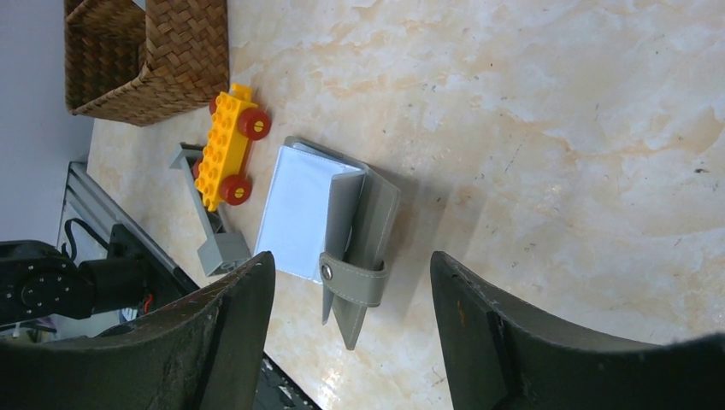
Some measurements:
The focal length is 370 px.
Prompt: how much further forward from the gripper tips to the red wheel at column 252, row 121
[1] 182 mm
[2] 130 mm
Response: 1

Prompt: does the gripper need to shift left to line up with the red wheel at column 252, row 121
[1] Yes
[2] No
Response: 1

